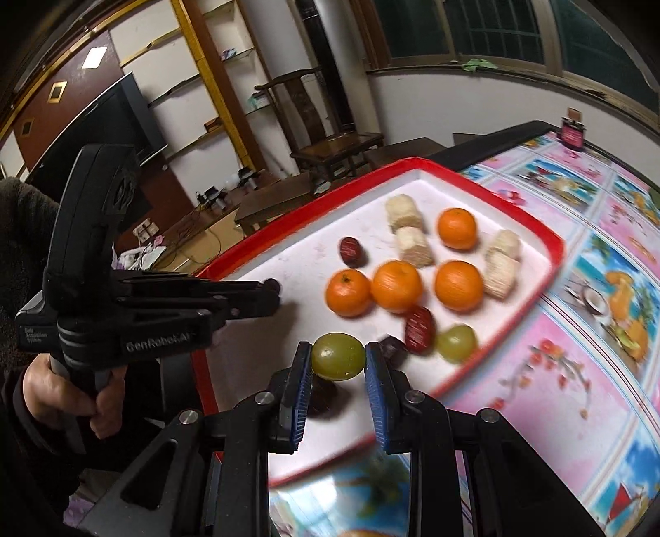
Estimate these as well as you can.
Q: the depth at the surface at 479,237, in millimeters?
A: 203 millimeters
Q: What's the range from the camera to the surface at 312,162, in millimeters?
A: 1292 millimeters
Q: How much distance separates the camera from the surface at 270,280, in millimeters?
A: 193 millimeters
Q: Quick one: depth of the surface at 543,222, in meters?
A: 0.203 meters
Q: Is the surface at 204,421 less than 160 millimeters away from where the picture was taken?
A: yes
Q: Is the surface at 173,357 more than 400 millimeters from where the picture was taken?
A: no
